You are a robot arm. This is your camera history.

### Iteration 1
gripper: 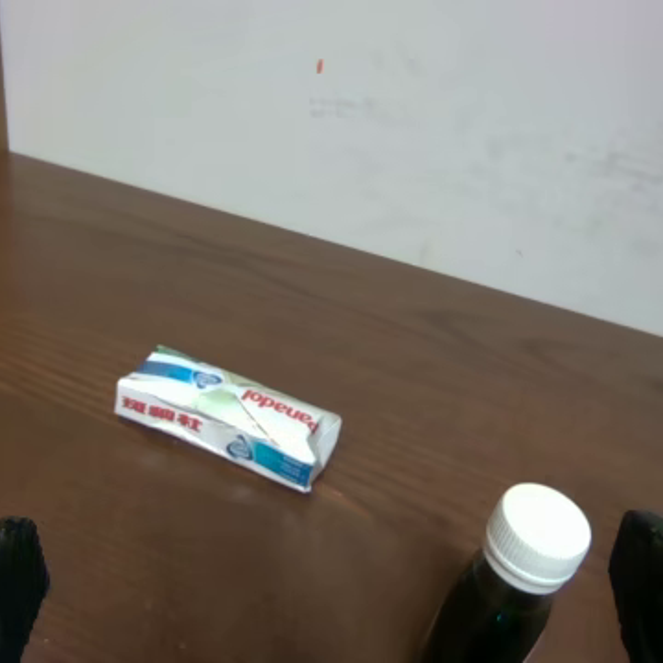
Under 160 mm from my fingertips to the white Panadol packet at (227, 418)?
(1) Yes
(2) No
(2)

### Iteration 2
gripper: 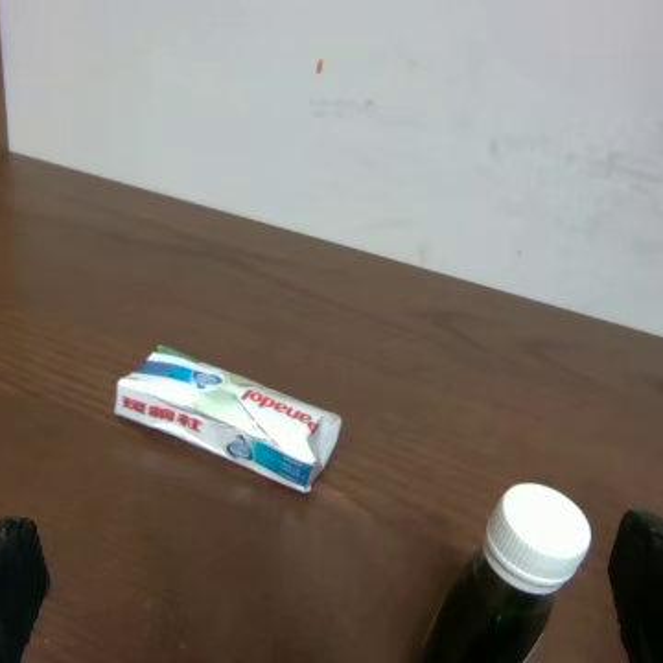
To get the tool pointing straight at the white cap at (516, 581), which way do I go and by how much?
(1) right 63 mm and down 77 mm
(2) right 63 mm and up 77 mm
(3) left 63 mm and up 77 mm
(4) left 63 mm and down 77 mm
(1)
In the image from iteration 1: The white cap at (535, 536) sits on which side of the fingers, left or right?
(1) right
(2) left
(1)

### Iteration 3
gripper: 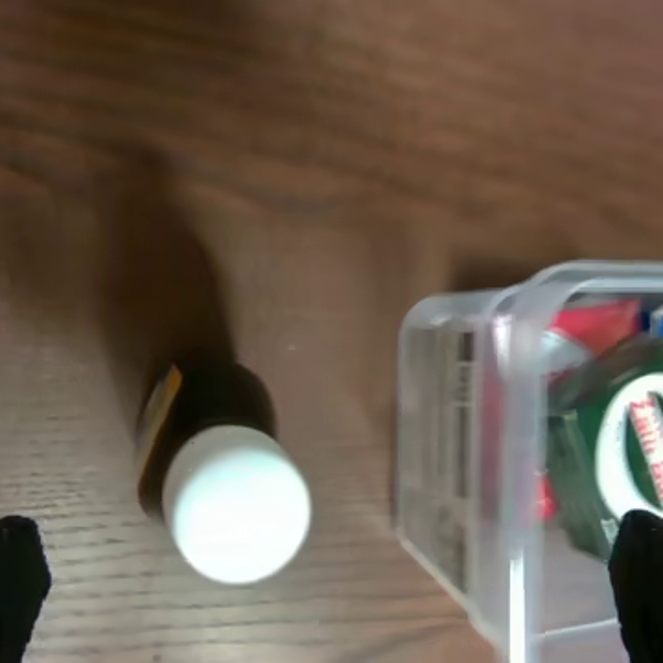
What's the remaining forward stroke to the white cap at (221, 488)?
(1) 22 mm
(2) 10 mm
(1)

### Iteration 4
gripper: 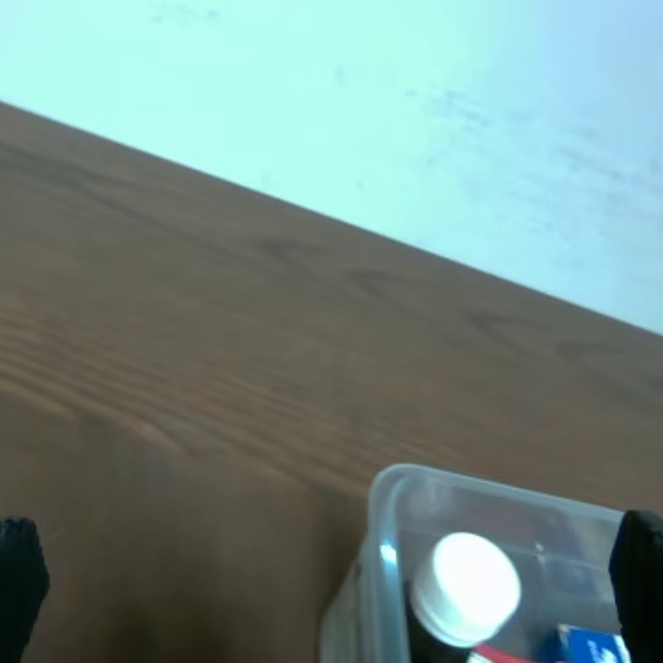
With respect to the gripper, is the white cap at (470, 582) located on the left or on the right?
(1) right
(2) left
(1)

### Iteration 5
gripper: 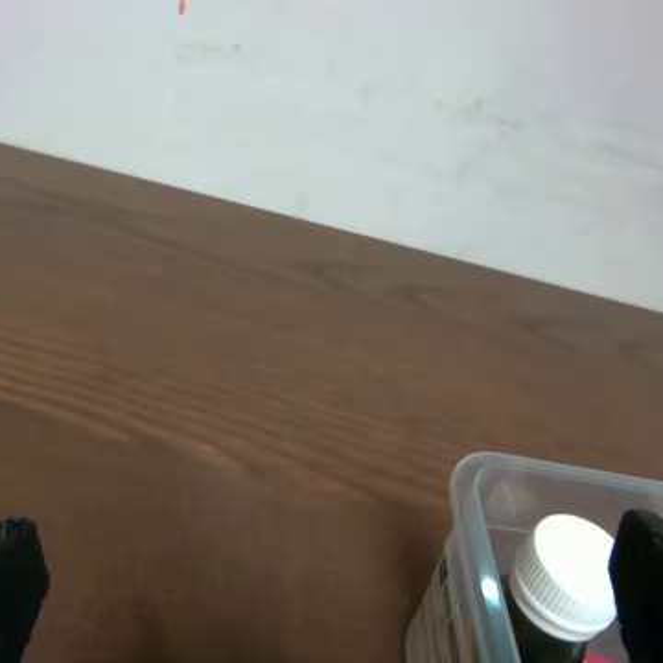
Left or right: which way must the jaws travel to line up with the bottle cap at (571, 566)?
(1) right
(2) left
(1)
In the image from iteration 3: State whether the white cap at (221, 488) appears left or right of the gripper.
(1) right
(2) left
(2)

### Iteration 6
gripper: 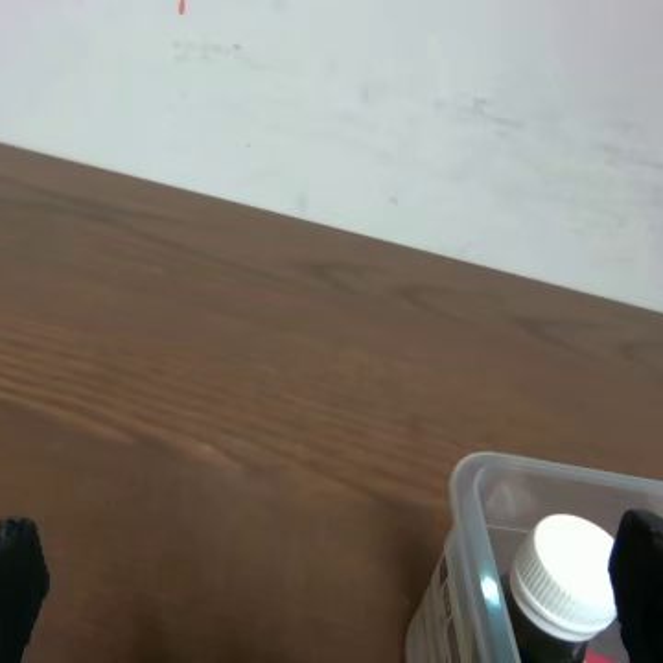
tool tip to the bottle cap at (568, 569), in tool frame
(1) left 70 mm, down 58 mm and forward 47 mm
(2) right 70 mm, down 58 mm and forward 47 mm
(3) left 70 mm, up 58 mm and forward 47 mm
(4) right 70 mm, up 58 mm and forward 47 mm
(2)
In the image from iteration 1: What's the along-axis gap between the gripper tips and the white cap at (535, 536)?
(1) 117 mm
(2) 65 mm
(2)
